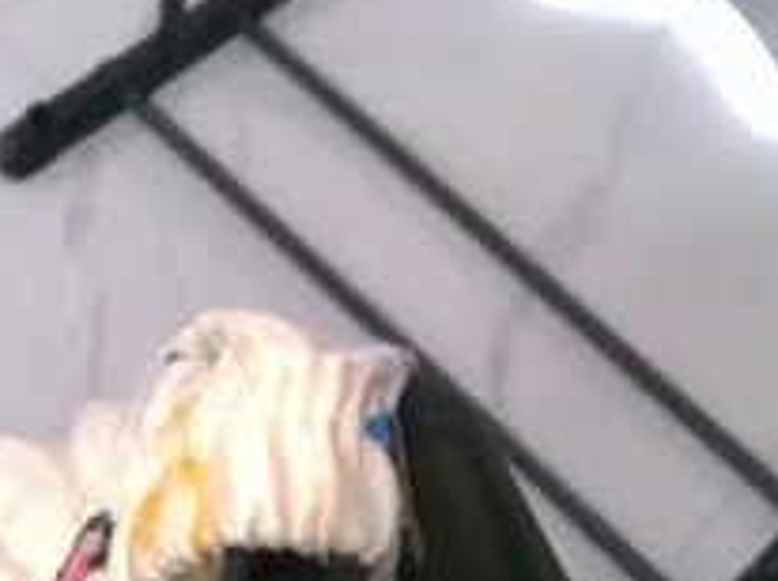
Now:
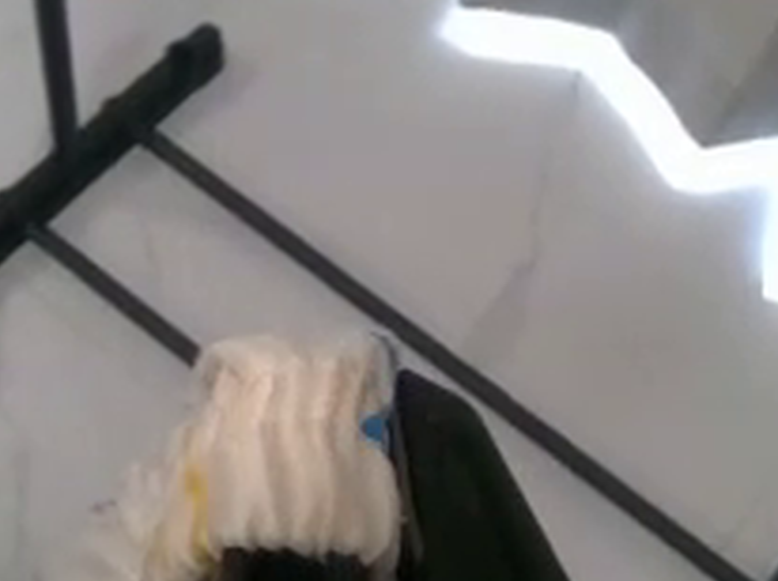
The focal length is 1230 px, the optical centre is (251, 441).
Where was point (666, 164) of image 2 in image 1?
[744, 107]
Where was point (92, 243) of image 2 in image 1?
[188, 118]
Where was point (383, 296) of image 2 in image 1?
[462, 194]
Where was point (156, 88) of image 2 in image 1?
out of view
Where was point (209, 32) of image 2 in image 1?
out of view
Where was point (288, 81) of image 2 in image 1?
out of view
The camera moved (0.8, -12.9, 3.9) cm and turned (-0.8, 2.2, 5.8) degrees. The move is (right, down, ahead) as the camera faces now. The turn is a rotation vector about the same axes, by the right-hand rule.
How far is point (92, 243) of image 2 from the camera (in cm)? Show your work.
Match in image 1: (188, 118)
Lens distortion: small
Without the rotation = (188, 118) rotated by (0.8, -2.2, -5.8) degrees = (107, 109)
Disparity in y = 109 - 243 = -134 px
Pixels from centre = 109 - 441 = -332 px
Depth = (focal length * move down - pixels from centre * move ahead) / disparity = (1230 * (-12.9) - (-332) * 3.9) / (-134) = (-15867 - (-1294.8)) / (-134) = -14572.2 / (-134) = 108.7 cm
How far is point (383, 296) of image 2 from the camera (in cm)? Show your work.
Match in image 1: (462, 194)
Lens distortion: small
Without the rotation = (462, 194) rotated by (0.8, -2.2, -5.8) degrees = (388, 160)
Disparity in y = 160 - 296 = -136 px
Pixels from centre = 160 - 441 = -281 px
Depth = (focal length * move down - pixels from centre * move ahead) / disparity = (1230 * (-12.9) - (-281) * 3.9) / (-136) = (-15867 - (-1095.9)) / (-136) = -14771.1 / (-136) = 108.6 cm
